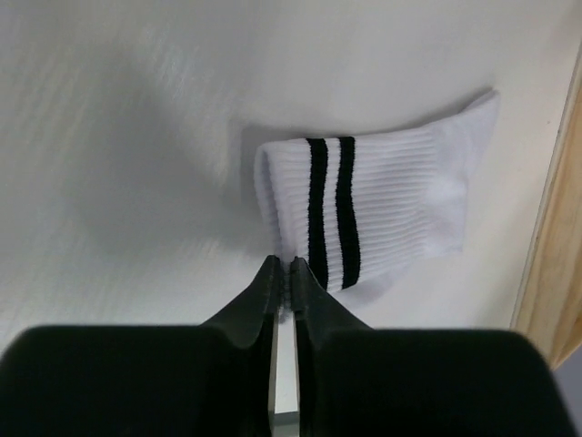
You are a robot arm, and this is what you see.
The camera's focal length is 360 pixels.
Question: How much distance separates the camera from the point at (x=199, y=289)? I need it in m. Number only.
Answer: 0.156

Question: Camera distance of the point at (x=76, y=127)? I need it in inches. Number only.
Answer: 4.1

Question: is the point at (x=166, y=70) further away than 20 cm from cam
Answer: no

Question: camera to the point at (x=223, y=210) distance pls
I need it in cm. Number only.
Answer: 14.4

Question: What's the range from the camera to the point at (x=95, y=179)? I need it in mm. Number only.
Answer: 113

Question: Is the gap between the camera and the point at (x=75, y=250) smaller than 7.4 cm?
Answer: no

